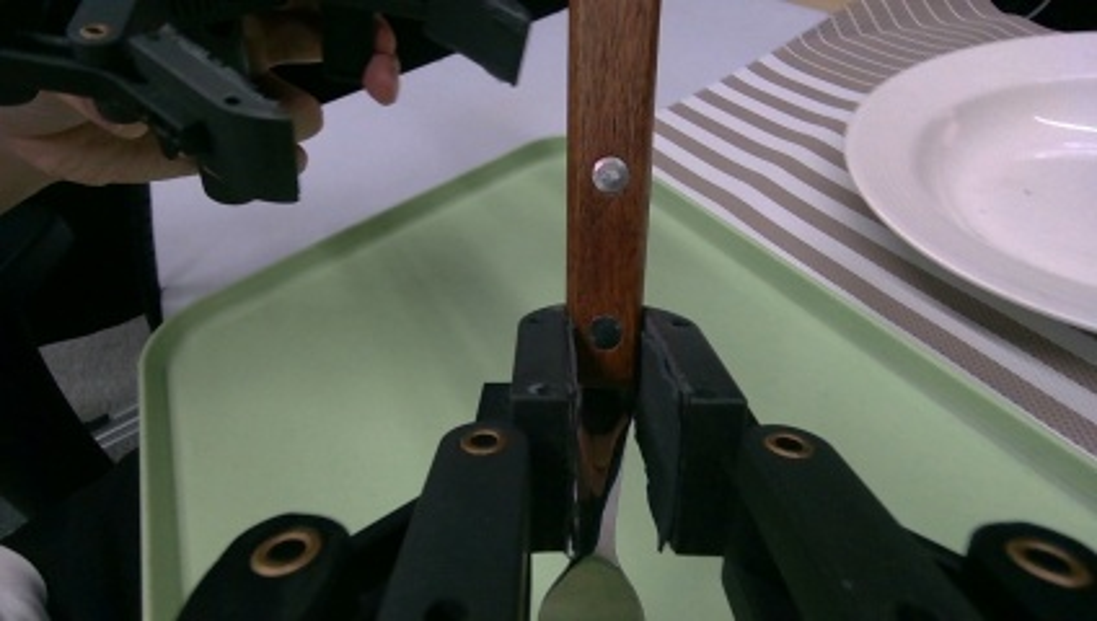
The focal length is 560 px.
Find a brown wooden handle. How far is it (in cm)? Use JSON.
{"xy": [611, 122], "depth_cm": 8.0}
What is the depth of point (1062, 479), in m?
0.167
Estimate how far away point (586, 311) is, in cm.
8.5
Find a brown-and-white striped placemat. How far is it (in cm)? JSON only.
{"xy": [751, 135], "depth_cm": 33.1}
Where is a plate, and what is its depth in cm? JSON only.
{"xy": [974, 133], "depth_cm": 27.3}
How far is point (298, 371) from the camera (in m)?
0.261
